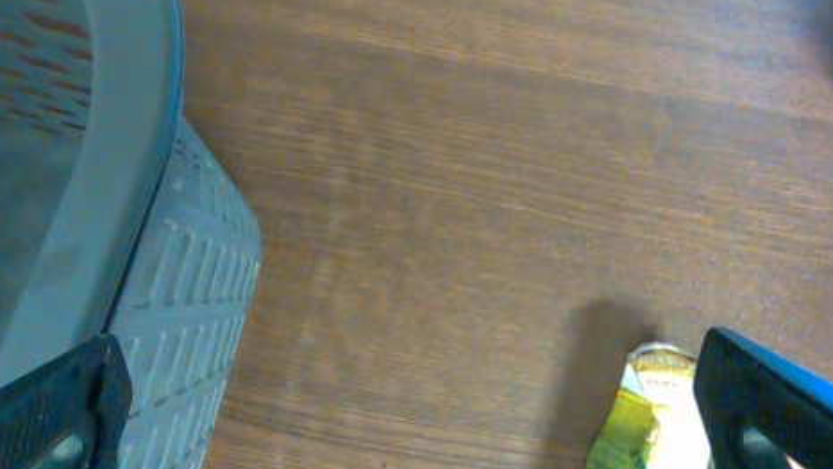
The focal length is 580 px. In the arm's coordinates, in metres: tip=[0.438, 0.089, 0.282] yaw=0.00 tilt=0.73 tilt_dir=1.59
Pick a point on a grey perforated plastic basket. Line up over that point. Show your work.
Grey perforated plastic basket: pixel (86, 260)
Spot straight below the gripper: (421, 335)
Gap right in the image ≈ -0.068 m
Gap up in the image ≈ 0.018 m
Image right, in the arm's axes = (cos(yaw), sin(yaw)) = (cos(0.00), sin(0.00)) = (1.000, 0.000)
Image up, in the arm's axes = (-sin(yaw), cos(yaw)) = (0.000, 1.000)
Move = gap right × image right + gap up × image up = -0.068 × (1.000, 0.000) + 0.018 × (0.000, 1.000) = (-0.068, 0.018) m
Target = tip + move = (0.438, 0.089) + (-0.068, 0.018) = (0.370, 0.107) m
Distance to move = √((-0.068)² + 0.018²) = 0.070 m
Lined up before moving (within 0.02 m)? 0.070 ≥ 0.02, so no
